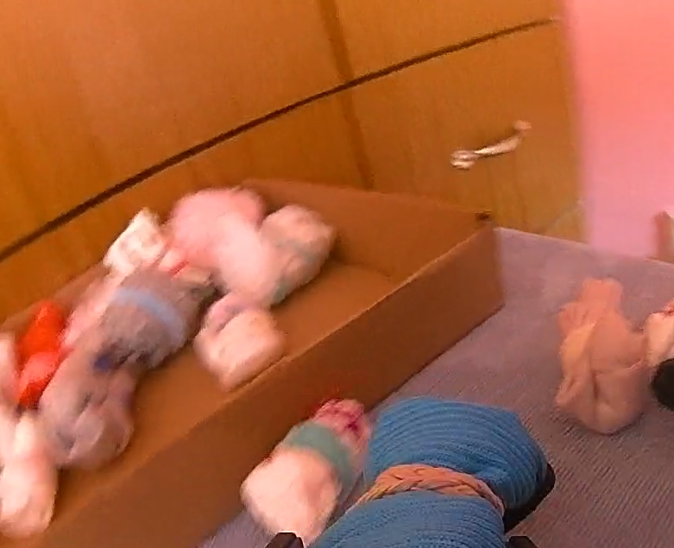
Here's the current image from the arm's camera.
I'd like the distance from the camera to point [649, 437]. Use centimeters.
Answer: 19.9 centimeters
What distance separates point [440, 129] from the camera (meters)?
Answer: 0.565 meters
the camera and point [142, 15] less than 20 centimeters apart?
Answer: No
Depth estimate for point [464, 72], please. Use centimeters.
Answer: 56.8 centimeters
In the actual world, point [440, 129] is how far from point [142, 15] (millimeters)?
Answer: 287 millimeters
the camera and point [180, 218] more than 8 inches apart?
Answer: Yes
